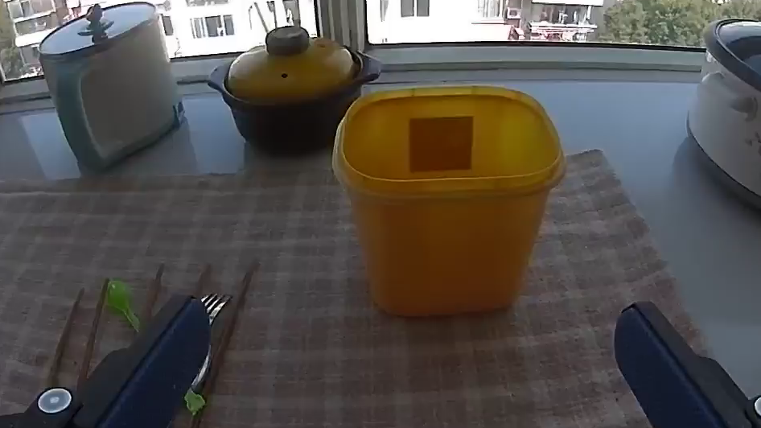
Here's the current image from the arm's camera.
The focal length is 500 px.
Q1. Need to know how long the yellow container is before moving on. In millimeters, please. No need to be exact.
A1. 172

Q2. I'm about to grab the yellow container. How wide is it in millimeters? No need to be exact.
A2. 120

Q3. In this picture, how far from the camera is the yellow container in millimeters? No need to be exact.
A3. 281

